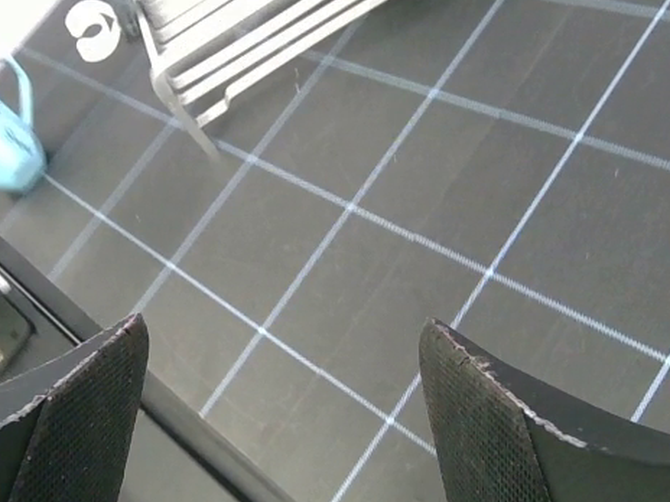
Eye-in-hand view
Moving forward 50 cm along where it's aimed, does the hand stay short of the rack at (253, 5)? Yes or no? no
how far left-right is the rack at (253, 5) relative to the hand left 2.6 cm
